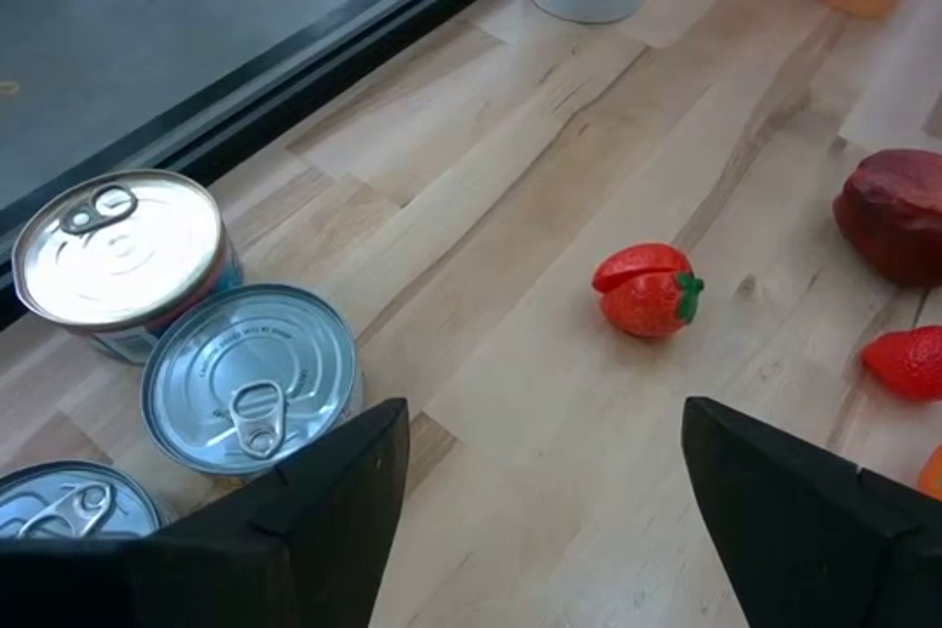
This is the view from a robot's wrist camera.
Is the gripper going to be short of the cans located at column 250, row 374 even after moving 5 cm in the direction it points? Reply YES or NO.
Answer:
YES.
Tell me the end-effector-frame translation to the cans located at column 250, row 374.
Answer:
Left: 4.4 in; down: 1.8 in; forward: 4.5 in.
